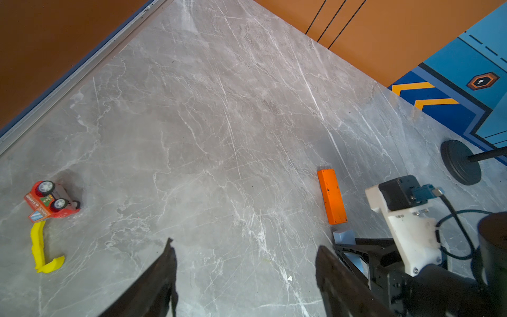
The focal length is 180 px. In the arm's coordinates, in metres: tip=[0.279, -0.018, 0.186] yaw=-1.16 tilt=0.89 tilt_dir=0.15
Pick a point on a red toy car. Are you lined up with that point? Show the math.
Red toy car: pixel (48, 199)
Going straight down, the gripper lands at: (211, 241)
Gap right in the image: about -0.180 m
Gap up in the image: about 0.042 m
Image right, in the arm's axes = (cos(yaw), sin(yaw)) = (cos(-1.16), sin(-1.16)) = (0.399, -0.917)
Image up, in the arm's axes = (-sin(yaw), cos(yaw)) = (0.917, 0.399)
Move = gap right * image right + gap up * image up = -0.180 * (0.399, -0.917) + 0.042 * (0.917, 0.399) = (-0.033, 0.182) m
Target = tip + move = (0.279, -0.018) + (-0.033, 0.182) = (0.246, 0.164) m
Length of the move = sqrt((-0.033)^2 + 0.182^2) = 0.185 m
Lined up (within 0.02 m)? 0.185 >= 0.02, so no
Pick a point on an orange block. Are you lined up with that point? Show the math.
Orange block: pixel (333, 201)
Going straight down, the gripper lands at: (211, 241)
Gap right in the image: about 0.205 m
Gap up in the image: about 0.057 m
Image right, in the arm's axes = (cos(yaw), sin(yaw)) = (cos(-1.16), sin(-1.16)) = (0.399, -0.917)
Image up, in the arm's axes = (-sin(yaw), cos(yaw)) = (0.917, 0.399)
Move = gap right * image right + gap up * image up = 0.205 * (0.399, -0.917) + 0.057 * (0.917, 0.399) = (0.134, -0.165) m
Target = tip + move = (0.279, -0.018) + (0.134, -0.165) = (0.413, -0.183) m
Length of the move = sqrt(0.134^2 + (-0.165)^2) = 0.213 m
Lined up (within 0.02 m)? 0.213 >= 0.02, so no
